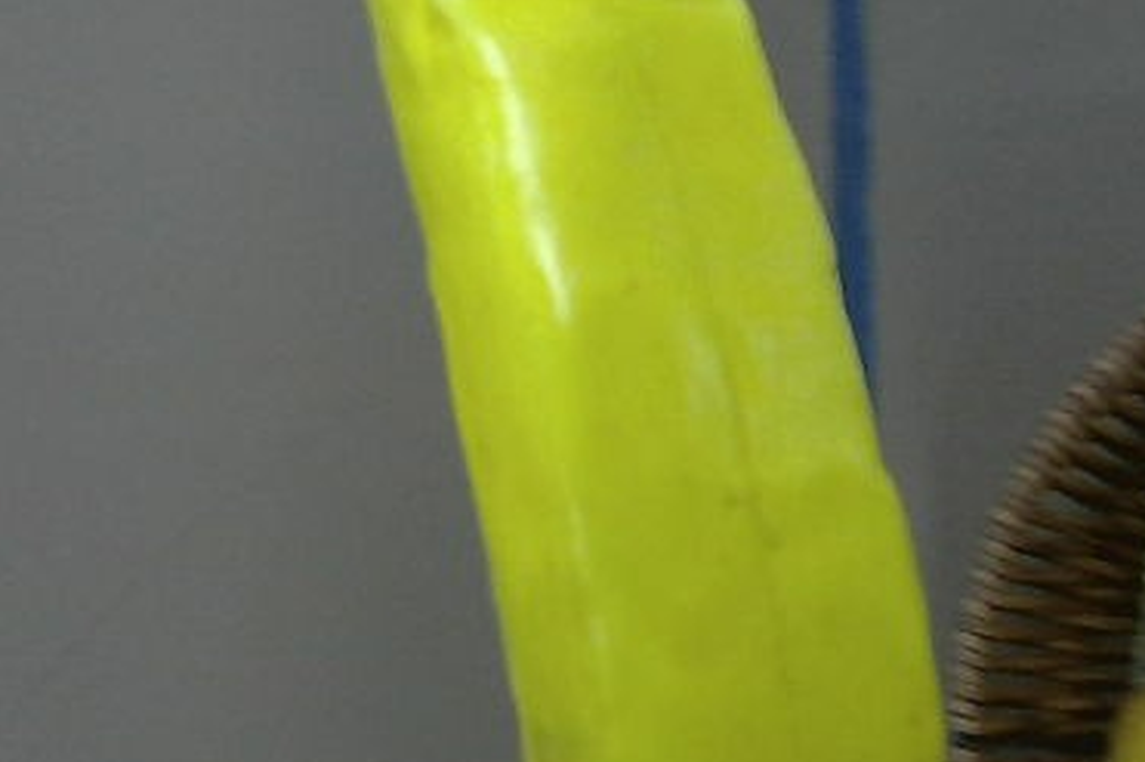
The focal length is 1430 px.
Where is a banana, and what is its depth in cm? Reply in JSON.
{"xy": [702, 566], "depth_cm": 12.2}
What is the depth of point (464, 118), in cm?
13.1
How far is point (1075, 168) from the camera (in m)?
0.335
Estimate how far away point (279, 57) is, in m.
0.418
